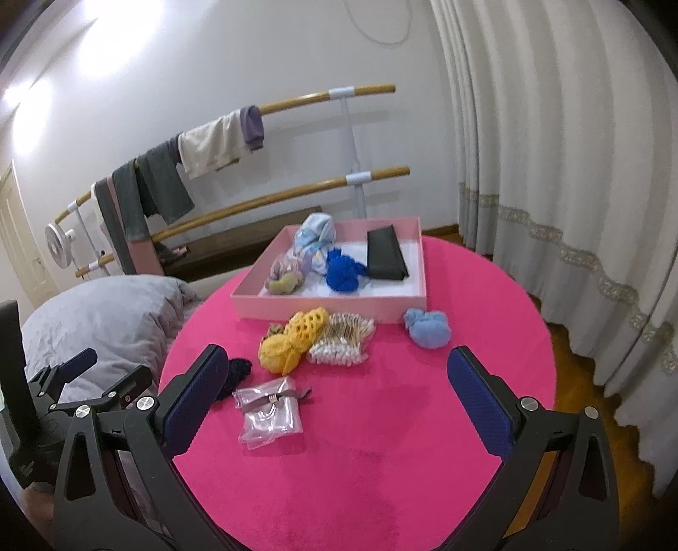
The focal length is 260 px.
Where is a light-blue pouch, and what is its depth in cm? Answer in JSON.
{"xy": [426, 326], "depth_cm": 27.8}
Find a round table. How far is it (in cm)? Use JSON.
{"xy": [382, 445], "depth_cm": 21.0}
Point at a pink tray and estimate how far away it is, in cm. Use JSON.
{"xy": [335, 305], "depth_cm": 34.4}
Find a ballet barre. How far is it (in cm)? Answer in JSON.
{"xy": [271, 199], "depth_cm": 130.8}
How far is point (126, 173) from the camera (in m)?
1.07
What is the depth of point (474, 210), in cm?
148.6
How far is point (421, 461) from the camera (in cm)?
18.6
